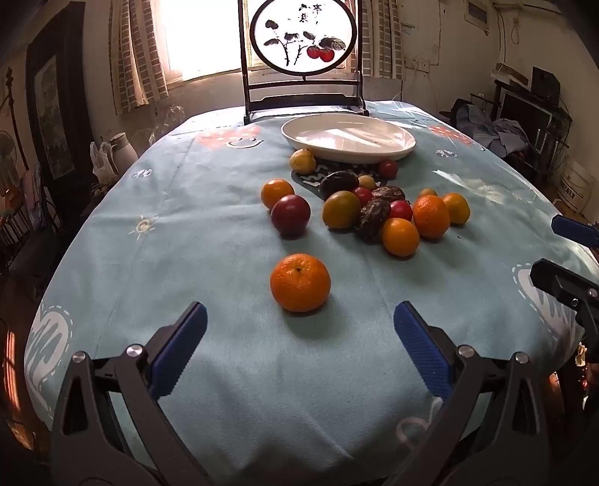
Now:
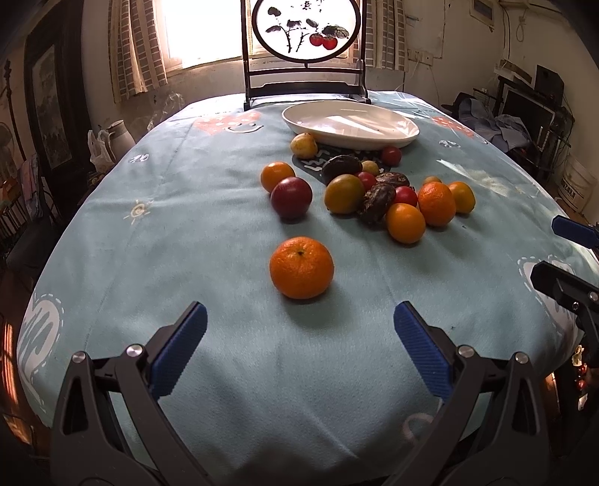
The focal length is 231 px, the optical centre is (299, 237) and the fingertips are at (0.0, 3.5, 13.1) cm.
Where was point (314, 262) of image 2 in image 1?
[311, 278]
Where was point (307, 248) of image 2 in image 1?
[305, 264]
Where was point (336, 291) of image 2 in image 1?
[333, 303]
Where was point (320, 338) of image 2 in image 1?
[318, 348]
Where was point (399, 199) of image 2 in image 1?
[394, 214]
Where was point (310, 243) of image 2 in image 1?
[308, 260]
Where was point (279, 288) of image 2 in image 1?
[279, 302]
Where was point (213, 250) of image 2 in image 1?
[217, 266]
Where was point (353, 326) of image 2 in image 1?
[349, 337]
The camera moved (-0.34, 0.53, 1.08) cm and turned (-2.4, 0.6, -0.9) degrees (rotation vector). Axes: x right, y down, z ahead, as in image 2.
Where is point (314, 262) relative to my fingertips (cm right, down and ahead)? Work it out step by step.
Same point in image 1: (311, 278)
Lens distortion: small
With the camera's turn undone = (311, 278) rotated by (2.4, -0.6, 0.9) degrees = (308, 268)
Shift in x = 308 - 314 = -6 px, too small to triangulate
Estimated depth: about 14.7 cm
Right of the camera = (x - centre x) * depth / focal length = (314 - 299) * 14.7 / 231 = 1.0 cm
Down from the camera = (y - centre y) * depth / focal length = (262 - 237) * 14.7 / 231 = 1.6 cm
Offset = (right, down, depth) - fingertips = (1.0, 1.6, 14.7) - (0.0, 3.5, 13.1) = (1.0, -1.9, 1.6) cm
Would closing now pinch that exact spot? no
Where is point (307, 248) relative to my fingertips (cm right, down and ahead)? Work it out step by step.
Same point in image 1: (305, 264)
Lens distortion: small
With the camera's turn undone = (305, 264) rotated by (2.4, -0.6, 0.9) degrees = (302, 254)
Shift in y = 254 - 248 = 6 px, too small to triangulate
Estimated depth: about 15.2 cm
Right of the camera = (x - centre x) * depth / focal length = (307 - 299) * 15.2 / 231 = 0.5 cm
Down from the camera = (y - centre y) * depth / focal length = (248 - 237) * 15.2 / 231 = 0.7 cm
Offset = (right, down, depth) - fingertips = (0.5, 0.7, 15.2) - (0.0, 3.5, 13.1) = (0.5, -2.8, 2.1) cm
Would closing now pinch that exact spot? no
